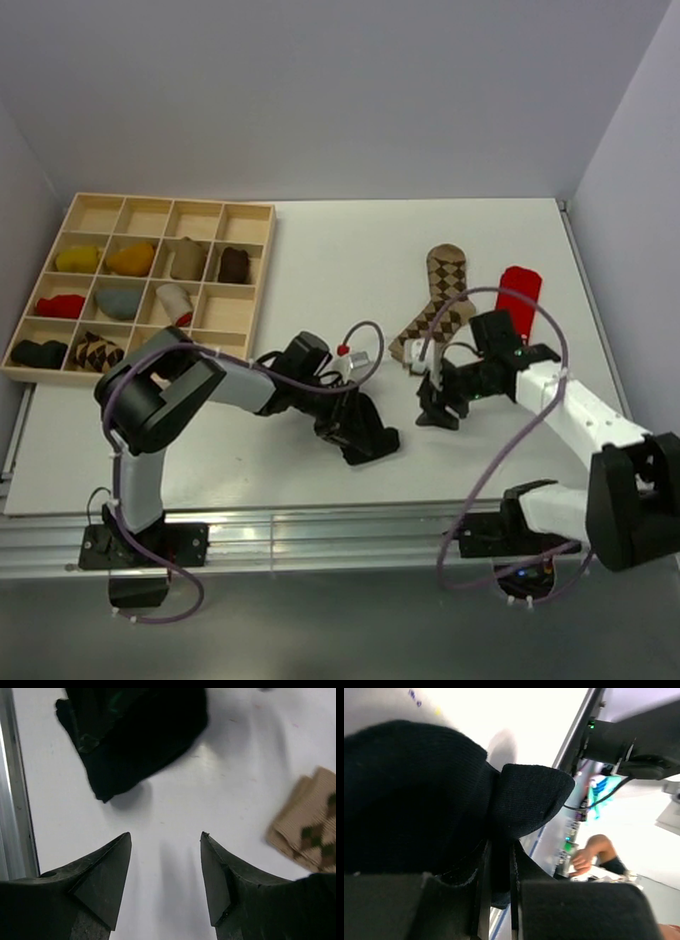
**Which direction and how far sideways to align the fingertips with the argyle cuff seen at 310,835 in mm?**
Right 137 mm.

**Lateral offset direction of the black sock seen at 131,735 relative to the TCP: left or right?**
Left.

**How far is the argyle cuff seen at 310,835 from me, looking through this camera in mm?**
Approx. 195 mm.

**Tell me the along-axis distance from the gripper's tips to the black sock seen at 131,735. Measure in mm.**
Approx. 108 mm.

